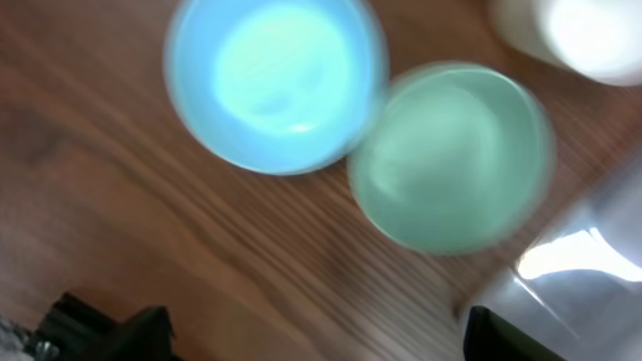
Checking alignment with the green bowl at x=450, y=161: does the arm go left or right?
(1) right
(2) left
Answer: 1
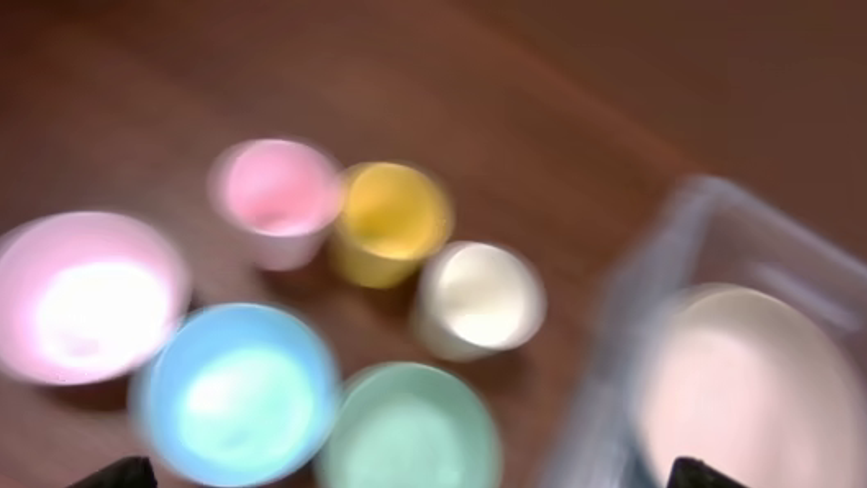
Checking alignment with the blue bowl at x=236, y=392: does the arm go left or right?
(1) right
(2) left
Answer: 2
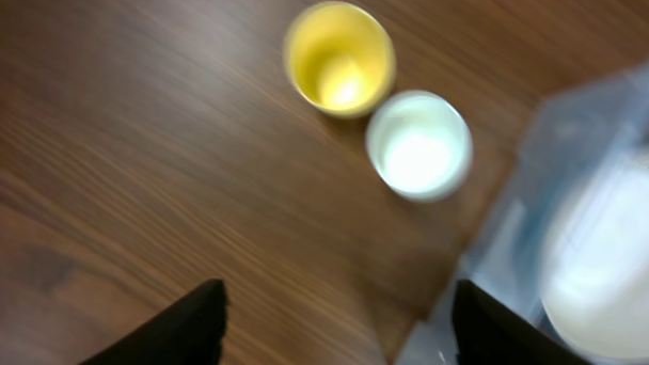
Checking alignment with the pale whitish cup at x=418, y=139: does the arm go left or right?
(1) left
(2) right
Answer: 2
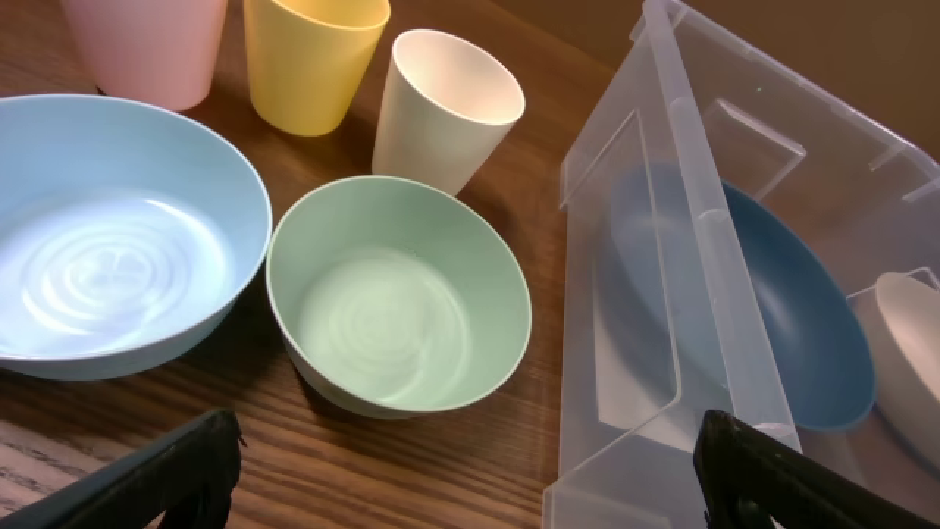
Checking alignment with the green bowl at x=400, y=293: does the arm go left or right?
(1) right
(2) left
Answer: 2
